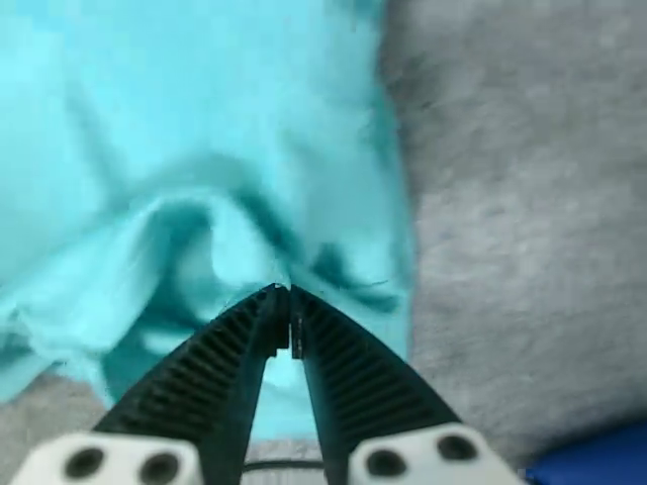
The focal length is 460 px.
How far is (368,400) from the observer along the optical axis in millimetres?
89

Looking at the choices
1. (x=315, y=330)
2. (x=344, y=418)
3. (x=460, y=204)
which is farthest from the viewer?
(x=460, y=204)

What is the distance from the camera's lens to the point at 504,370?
0.168 m

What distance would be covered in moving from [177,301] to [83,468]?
89 mm

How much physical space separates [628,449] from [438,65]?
15.5 cm

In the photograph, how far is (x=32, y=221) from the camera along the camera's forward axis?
162 millimetres

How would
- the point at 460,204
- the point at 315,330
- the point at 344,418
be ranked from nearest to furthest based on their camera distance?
the point at 344,418, the point at 315,330, the point at 460,204

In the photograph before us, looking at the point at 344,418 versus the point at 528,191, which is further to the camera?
the point at 528,191

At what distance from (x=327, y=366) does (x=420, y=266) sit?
0.207ft

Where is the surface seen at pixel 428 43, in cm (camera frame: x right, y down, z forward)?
(3.0, -5.2, 12.4)

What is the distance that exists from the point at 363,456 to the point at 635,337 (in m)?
0.131

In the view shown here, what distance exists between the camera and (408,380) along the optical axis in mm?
94

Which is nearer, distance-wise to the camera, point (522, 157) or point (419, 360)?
point (522, 157)

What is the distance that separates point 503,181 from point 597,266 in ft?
0.143

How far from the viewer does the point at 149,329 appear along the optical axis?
0.533 ft

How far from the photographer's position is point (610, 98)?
0.413 feet

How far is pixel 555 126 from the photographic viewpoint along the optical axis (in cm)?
13.0

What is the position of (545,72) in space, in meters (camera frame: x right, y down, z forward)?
(0.061, -0.044, 0.124)

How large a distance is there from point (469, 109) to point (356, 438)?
0.308 ft

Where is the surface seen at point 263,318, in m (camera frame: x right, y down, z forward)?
(-0.014, 0.021, 0.116)

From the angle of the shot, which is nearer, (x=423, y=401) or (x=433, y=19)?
(x=423, y=401)

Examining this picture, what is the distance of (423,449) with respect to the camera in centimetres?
7.5

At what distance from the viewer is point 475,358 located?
166mm
